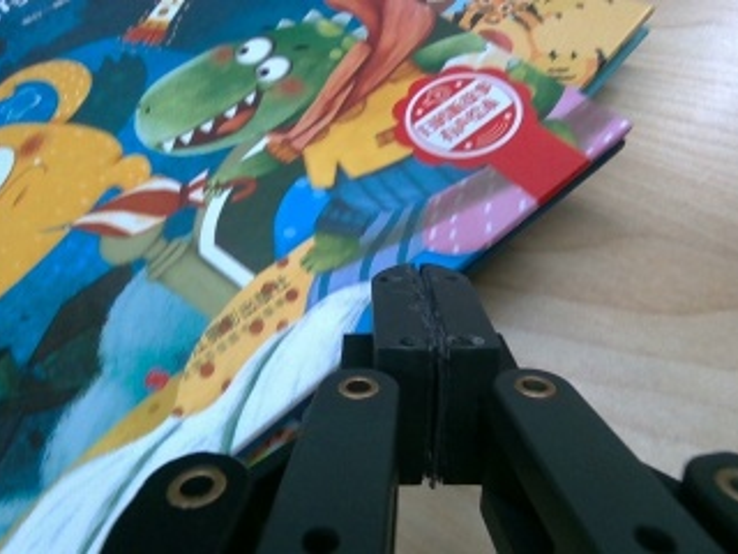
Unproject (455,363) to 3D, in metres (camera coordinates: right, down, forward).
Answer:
(0.013, 0.013, 0.072)

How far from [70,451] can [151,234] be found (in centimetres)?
5.5

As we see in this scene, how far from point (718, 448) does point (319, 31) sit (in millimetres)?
159

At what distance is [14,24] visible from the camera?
0.203m

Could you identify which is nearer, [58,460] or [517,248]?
[58,460]

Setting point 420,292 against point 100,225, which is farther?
point 100,225

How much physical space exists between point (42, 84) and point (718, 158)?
0.223m

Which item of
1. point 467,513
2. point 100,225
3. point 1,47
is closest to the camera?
point 467,513

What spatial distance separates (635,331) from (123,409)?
122 millimetres

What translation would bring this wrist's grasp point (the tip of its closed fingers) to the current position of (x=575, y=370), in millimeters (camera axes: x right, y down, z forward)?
(41, 17, 11)

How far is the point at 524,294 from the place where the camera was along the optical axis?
0.445 feet

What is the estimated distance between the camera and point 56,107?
16.9cm

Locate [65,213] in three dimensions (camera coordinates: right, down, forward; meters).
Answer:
(-0.086, -0.018, 0.142)

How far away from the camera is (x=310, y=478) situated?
0.053m

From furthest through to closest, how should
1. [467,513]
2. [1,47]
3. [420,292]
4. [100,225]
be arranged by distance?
[1,47], [100,225], [467,513], [420,292]

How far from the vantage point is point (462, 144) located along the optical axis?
128 millimetres

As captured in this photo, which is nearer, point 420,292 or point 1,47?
point 420,292

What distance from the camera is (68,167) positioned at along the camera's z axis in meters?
0.152

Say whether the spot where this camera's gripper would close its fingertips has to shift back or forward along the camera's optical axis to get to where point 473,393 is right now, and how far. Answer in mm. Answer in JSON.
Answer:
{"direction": "back", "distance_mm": 39}

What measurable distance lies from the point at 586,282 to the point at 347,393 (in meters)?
0.091

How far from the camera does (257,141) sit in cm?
14.2

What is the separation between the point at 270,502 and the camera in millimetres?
61

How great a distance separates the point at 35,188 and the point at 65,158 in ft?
0.041

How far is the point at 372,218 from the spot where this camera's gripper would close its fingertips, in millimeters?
24

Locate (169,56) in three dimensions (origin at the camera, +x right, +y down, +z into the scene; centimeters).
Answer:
(-6.8, -7.5, 17.1)

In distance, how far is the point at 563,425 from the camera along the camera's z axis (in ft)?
0.203

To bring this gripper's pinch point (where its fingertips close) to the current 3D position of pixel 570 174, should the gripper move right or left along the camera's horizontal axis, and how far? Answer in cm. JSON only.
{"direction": "right", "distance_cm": 3.8}
